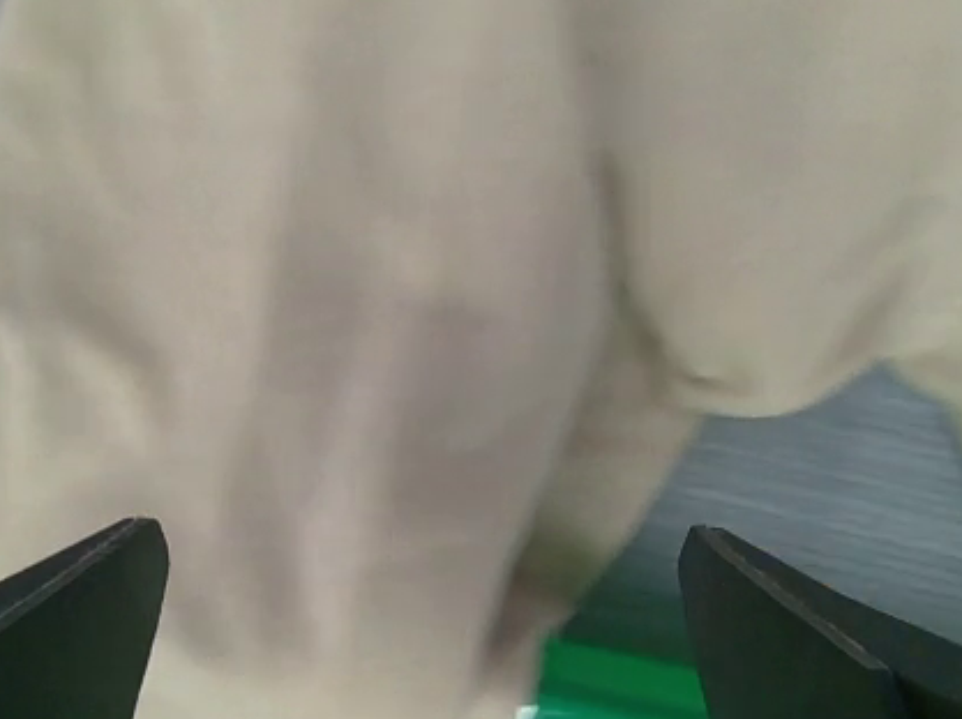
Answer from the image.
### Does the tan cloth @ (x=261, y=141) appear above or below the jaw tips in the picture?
In the picture, the tan cloth @ (x=261, y=141) is above the jaw tips.

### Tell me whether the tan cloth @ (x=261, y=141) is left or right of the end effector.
For the tan cloth @ (x=261, y=141), it's left.

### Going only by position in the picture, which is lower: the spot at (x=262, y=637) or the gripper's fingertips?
In the picture, the spot at (x=262, y=637) appears lower than the gripper's fingertips.

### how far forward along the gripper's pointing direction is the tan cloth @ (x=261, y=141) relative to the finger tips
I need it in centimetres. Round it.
10 cm or so.

